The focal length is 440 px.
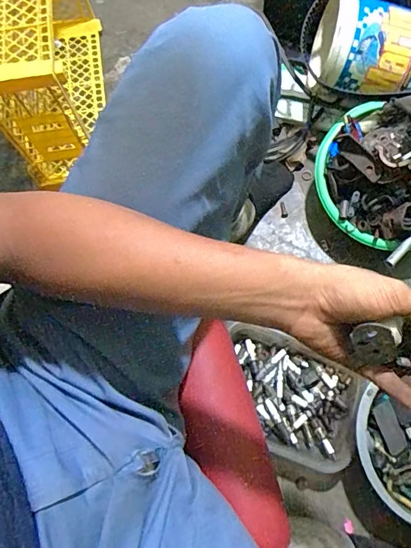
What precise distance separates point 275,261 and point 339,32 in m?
0.559

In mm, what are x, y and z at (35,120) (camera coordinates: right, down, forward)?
(-259, -241, 697)

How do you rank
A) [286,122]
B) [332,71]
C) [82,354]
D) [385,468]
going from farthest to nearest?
[286,122] → [332,71] → [385,468] → [82,354]

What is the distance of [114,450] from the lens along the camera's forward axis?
43.8 centimetres

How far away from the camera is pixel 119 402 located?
1.517ft

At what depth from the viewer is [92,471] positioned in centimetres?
42.0

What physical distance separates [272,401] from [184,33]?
0.574 meters

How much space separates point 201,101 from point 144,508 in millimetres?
363

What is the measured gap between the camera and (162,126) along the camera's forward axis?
0.378 meters

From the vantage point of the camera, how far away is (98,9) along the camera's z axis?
3.345 feet

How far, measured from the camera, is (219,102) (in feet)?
1.201

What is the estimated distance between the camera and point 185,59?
1.194 ft

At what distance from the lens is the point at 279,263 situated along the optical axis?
33.9 cm

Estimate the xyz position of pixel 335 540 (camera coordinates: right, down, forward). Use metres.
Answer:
(0.185, 0.367, 0.641)

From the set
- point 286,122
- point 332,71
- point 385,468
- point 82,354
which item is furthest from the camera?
point 286,122

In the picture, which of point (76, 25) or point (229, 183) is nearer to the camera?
point (229, 183)

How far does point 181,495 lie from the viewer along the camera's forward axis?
46.0 centimetres

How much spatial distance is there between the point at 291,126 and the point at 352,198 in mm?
257

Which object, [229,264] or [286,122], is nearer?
[229,264]

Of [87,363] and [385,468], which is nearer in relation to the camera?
[87,363]

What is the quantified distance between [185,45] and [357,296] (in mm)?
251

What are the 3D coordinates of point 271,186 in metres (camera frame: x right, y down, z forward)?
(0.139, -0.182, 0.886)

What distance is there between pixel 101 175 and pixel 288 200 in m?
0.545
